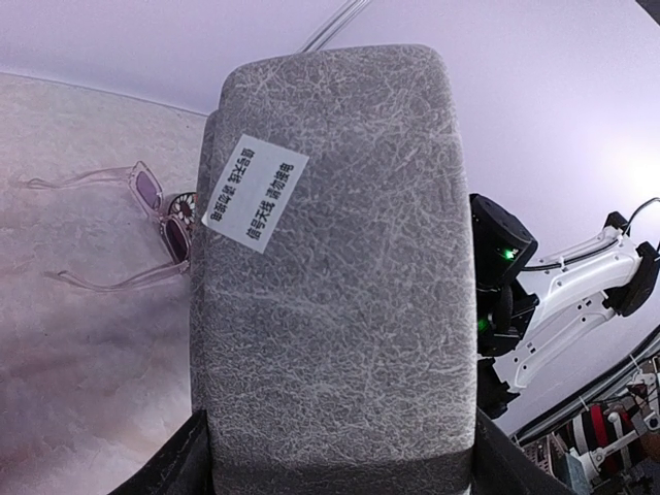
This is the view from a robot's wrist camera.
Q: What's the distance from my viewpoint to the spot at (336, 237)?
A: 3.2 inches.
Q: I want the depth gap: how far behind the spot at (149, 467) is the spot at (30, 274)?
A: 6.8 inches.
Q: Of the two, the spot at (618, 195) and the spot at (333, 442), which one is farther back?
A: The spot at (618, 195).
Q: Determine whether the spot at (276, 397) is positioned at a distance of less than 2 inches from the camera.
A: No.
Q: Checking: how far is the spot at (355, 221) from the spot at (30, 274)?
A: 11.7 inches.
